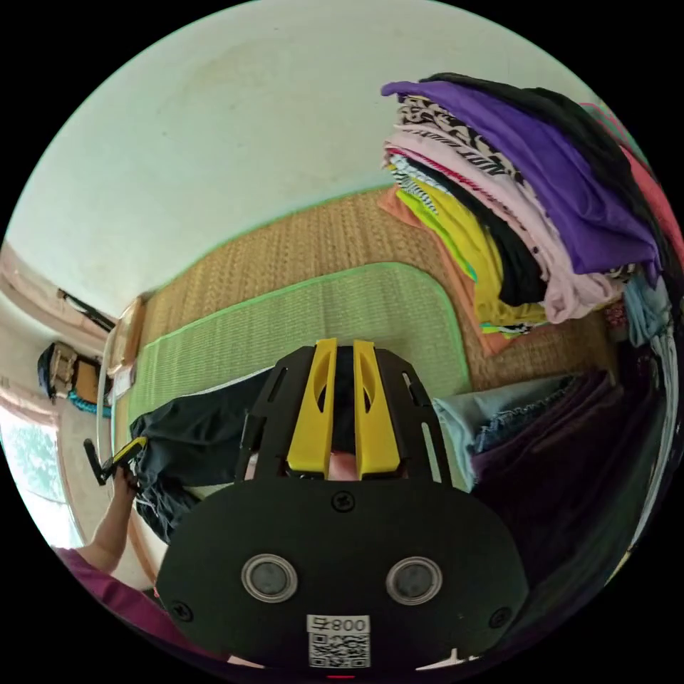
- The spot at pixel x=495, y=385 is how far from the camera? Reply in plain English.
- 9.7 inches or so.
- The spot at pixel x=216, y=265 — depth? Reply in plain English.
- Somewhere near 20.0 inches.
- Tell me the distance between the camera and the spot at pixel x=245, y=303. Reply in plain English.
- It's roughly 16.6 inches from the lens.
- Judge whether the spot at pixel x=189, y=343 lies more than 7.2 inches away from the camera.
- Yes
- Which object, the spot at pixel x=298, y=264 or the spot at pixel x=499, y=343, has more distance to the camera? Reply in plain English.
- My answer is the spot at pixel x=298, y=264.
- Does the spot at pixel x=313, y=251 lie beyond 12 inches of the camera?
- Yes
